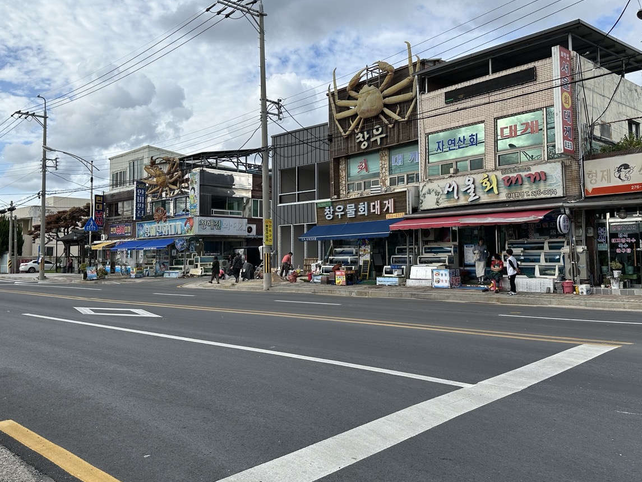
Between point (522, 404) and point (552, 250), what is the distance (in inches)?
627

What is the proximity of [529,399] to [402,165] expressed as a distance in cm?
2085

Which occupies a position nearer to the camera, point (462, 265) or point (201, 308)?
point (201, 308)

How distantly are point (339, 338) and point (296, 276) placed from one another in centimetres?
1957

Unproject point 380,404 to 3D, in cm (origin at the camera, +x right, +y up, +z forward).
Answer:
(61, -165, 560)

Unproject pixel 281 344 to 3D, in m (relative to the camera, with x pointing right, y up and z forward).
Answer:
(-0.65, -1.69, 9.05)

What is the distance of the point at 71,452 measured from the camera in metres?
4.62

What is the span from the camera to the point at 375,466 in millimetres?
4119

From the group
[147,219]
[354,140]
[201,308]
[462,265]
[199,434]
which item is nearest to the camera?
[199,434]

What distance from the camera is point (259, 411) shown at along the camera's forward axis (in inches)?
217

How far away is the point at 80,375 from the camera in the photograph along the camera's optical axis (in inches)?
288

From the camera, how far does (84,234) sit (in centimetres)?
5173

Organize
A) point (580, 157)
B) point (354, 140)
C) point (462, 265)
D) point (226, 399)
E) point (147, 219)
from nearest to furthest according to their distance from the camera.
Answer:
point (226, 399), point (580, 157), point (462, 265), point (354, 140), point (147, 219)

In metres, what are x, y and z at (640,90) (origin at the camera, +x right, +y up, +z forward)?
(13.80, 6.51, 23.10)

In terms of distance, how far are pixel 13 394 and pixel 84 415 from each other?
4.94 feet

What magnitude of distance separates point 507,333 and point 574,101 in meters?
13.7

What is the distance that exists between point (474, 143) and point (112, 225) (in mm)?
35638

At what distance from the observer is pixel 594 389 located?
5953 millimetres

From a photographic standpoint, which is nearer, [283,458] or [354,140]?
[283,458]

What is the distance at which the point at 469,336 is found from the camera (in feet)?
31.5

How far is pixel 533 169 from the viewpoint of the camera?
66.7 feet

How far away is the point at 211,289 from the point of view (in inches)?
1086

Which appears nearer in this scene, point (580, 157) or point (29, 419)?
point (29, 419)
